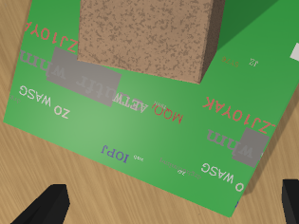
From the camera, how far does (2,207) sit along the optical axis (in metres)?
0.295

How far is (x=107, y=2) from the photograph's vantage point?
147mm

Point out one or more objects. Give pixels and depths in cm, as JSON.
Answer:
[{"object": "book", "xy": [238, 86], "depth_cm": 20.3}]

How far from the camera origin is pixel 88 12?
150 mm

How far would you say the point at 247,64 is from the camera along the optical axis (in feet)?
0.648

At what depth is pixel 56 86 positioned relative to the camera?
0.754 ft

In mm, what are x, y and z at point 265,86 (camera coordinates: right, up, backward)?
(57, 12, -199)

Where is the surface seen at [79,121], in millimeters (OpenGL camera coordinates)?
(-38, -5, -234)

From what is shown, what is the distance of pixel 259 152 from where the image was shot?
21.2 centimetres

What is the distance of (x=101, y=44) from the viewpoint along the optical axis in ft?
0.503

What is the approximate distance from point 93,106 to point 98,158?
31mm

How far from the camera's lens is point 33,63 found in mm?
228

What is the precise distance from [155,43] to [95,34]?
22mm
